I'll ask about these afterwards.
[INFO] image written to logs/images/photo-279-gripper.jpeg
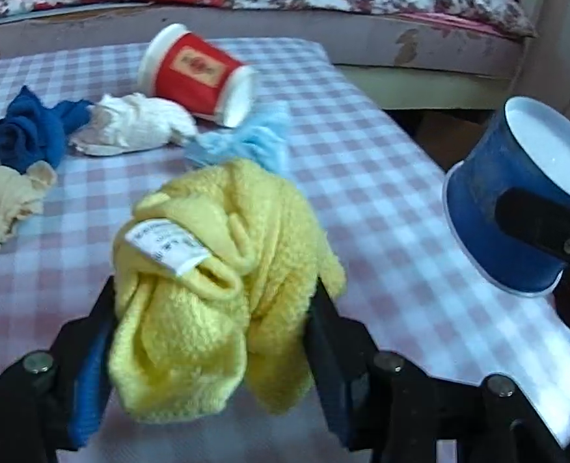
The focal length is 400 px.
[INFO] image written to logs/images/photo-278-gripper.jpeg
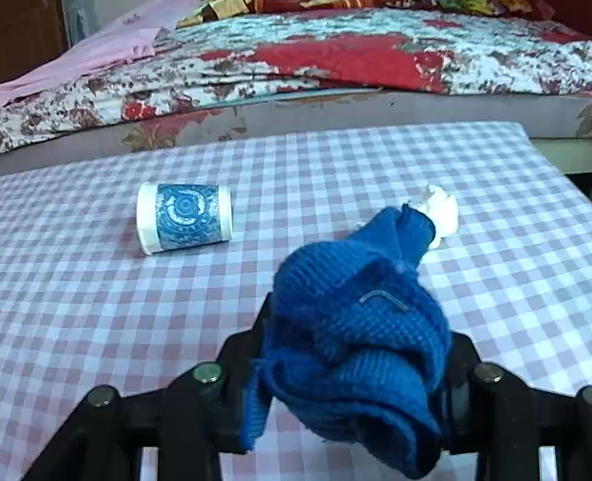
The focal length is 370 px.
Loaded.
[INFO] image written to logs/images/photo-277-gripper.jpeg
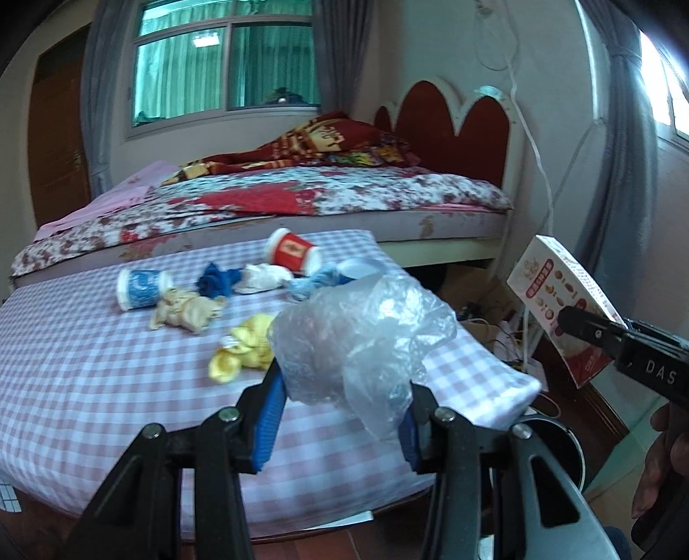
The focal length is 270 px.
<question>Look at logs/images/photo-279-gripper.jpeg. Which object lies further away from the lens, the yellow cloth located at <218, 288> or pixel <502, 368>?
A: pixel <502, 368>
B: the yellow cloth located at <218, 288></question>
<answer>A: pixel <502, 368></answer>
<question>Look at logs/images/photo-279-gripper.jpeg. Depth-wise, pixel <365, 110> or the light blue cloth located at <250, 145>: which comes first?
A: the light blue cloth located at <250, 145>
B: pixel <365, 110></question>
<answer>A: the light blue cloth located at <250, 145></answer>
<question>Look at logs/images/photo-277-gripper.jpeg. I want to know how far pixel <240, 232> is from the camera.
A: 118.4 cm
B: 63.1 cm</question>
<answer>B: 63.1 cm</answer>
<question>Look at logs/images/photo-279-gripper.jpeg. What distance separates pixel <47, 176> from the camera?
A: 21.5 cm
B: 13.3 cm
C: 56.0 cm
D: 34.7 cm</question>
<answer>A: 21.5 cm</answer>
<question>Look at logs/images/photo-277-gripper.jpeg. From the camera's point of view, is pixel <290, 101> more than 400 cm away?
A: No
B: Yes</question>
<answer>A: No</answer>
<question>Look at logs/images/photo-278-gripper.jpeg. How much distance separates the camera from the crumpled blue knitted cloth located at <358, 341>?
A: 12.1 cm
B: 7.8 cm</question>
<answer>B: 7.8 cm</answer>
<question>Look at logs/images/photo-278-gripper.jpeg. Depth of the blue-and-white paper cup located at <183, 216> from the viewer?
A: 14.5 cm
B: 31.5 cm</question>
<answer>B: 31.5 cm</answer>
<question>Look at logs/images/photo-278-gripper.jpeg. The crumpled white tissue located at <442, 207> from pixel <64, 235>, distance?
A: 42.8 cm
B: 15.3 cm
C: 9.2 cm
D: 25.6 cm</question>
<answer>A: 42.8 cm</answer>
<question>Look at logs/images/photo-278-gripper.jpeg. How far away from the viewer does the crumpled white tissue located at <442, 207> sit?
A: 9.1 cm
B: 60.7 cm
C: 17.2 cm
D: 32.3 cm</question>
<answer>D: 32.3 cm</answer>
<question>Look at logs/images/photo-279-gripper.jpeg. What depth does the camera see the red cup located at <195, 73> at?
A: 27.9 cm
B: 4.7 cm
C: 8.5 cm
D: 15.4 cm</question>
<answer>A: 27.9 cm</answer>
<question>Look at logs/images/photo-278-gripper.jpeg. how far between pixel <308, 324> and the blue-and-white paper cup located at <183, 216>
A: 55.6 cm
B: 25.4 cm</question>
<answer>B: 25.4 cm</answer>
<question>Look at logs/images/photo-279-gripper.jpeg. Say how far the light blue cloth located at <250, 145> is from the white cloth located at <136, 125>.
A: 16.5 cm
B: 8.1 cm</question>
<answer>B: 8.1 cm</answer>
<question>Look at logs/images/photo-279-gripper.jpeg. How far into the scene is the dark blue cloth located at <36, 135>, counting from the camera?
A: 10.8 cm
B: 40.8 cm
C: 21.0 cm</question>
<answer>C: 21.0 cm</answer>
